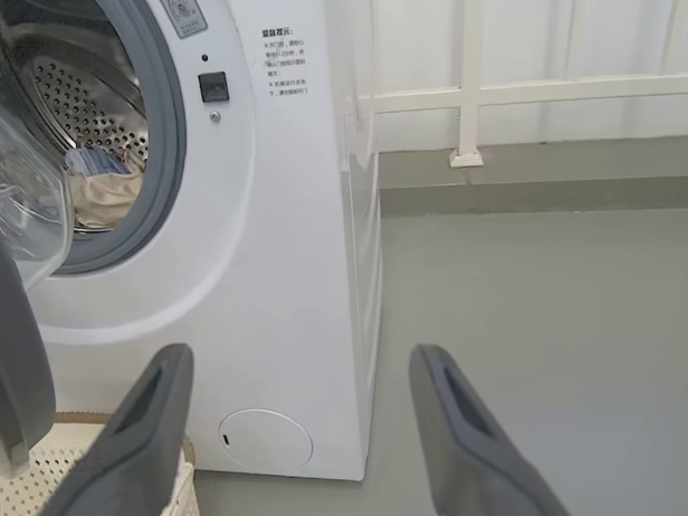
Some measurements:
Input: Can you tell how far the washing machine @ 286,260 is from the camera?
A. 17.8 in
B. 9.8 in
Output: A
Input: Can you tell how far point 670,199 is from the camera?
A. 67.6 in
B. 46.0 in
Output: B
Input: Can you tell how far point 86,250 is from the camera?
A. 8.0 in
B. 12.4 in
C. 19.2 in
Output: C
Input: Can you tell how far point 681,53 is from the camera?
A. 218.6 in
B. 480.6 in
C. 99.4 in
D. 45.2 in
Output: D
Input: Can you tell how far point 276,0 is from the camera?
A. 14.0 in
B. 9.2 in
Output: A
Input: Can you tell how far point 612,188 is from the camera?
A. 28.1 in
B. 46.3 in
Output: B
